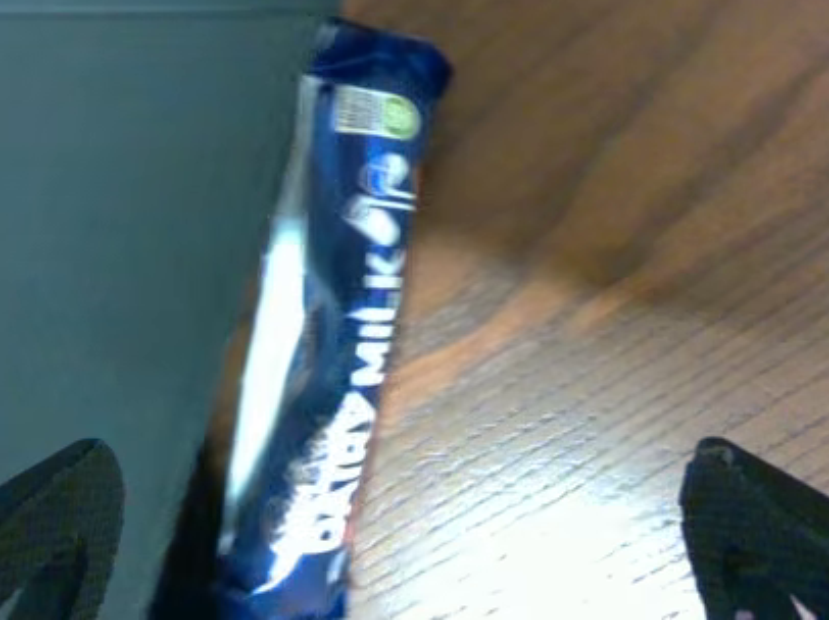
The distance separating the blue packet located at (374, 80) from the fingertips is 9 cm.
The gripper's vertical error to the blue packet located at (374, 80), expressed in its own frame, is 4 cm up.
